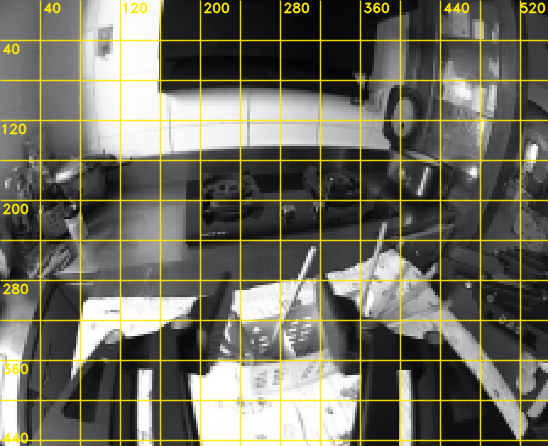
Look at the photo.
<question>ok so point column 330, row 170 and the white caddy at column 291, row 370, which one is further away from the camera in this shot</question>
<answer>I'd go with point column 330, row 170.</answer>
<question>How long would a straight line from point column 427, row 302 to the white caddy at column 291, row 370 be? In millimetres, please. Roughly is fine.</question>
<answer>About 401mm apart.</answer>
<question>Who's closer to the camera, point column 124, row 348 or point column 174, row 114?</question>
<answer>Point column 124, row 348.</answer>
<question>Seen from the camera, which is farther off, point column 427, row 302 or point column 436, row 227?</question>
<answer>It would be point column 436, row 227.</answer>
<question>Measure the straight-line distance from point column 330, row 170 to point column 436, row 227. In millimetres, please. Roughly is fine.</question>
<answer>542mm</answer>
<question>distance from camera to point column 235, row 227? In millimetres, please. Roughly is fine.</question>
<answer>689mm.</answer>
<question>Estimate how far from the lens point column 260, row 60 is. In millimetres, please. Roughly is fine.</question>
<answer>Its depth is about 748mm.</answer>
